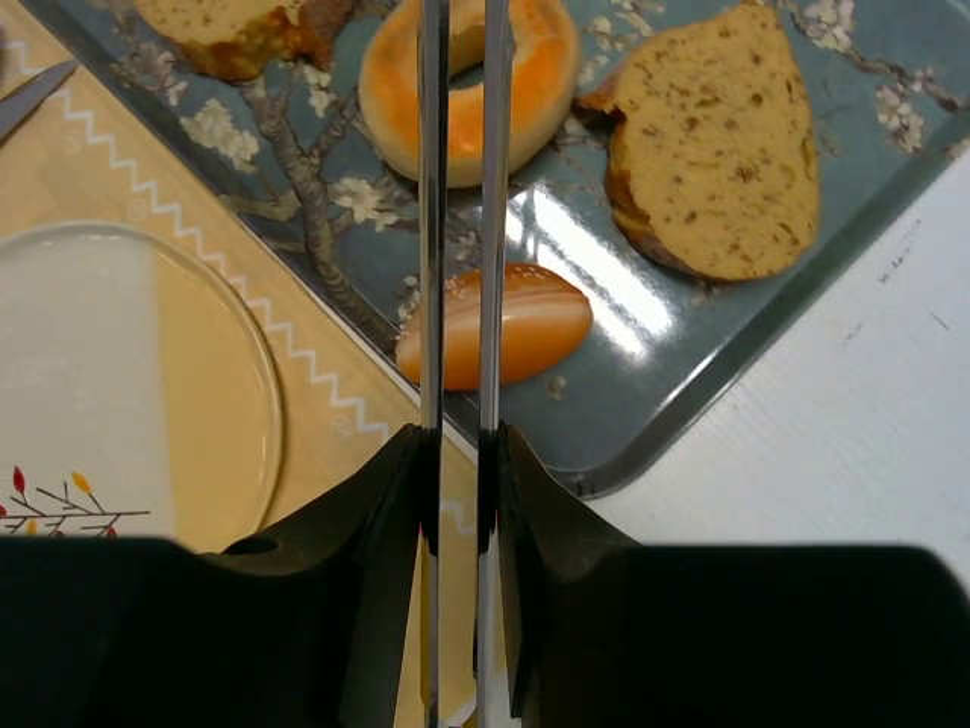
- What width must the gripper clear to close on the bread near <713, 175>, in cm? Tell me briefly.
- About 8.6 centimetres.
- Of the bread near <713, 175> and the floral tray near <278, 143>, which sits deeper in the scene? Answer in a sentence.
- The floral tray lies farther out.
